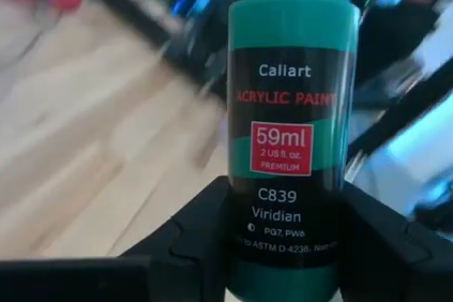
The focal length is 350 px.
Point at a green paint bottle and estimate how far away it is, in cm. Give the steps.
Location: (293, 91)
Edge pixels: (228, 121), (348, 121)
Apparent size = 348 - 228 = 120 px
True size ~ 2.9 cm
Depth = focal length * true size / apparent size = 350 * 2.9 / 120 = 8.5 cm
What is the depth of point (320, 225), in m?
0.08
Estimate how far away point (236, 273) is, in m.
0.09
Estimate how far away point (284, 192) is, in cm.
8.0
